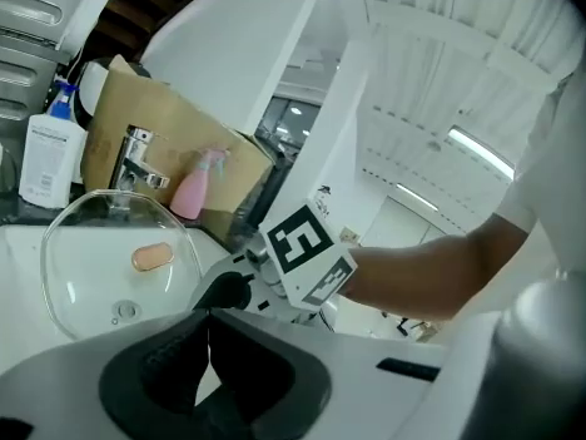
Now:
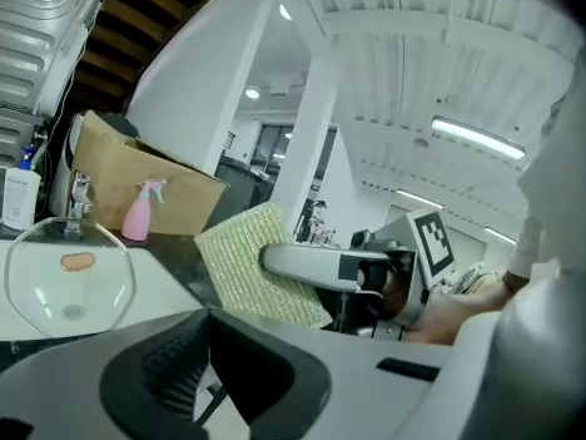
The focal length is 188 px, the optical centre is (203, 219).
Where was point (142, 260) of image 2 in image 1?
[201, 244]
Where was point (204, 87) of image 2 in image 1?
[244, 49]
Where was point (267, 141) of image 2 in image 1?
[272, 112]
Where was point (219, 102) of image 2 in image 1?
[263, 69]
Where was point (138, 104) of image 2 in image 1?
[154, 58]
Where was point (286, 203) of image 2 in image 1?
[304, 184]
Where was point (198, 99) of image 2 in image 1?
[235, 61]
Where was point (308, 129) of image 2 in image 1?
[336, 113]
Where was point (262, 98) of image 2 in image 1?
hidden
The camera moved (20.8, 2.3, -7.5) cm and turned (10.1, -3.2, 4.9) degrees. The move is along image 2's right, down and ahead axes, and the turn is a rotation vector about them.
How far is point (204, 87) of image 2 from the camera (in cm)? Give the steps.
Same point in image 1: (244, 49)
Lens distortion: too large to triangulate
Depth: about 112.7 cm
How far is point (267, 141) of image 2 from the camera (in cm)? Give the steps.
Same point in image 1: (272, 112)
Lens distortion: too large to triangulate
Depth: about 554.5 cm
